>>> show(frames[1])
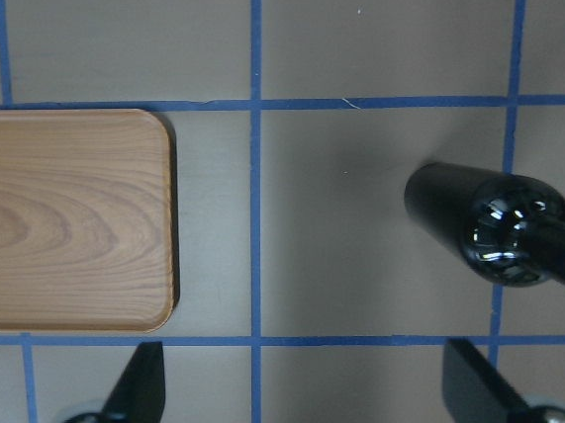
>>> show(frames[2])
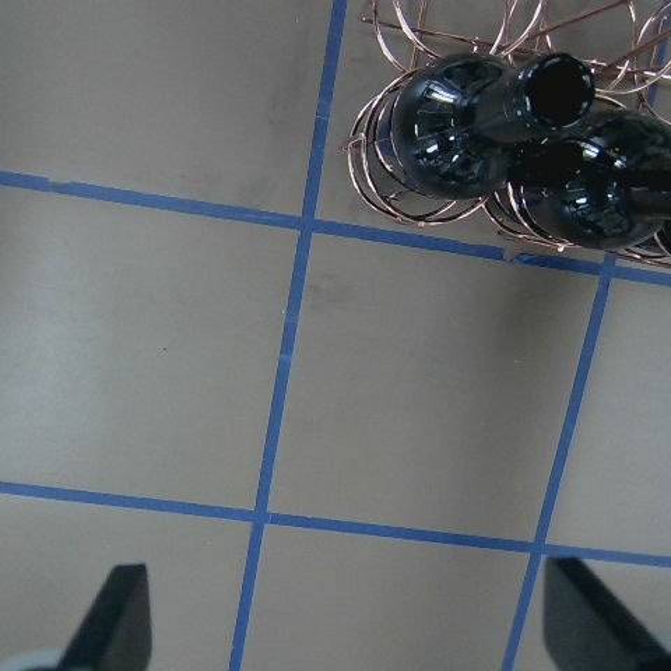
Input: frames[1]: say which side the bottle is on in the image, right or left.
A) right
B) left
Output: A
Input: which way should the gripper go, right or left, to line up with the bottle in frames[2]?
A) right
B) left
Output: A
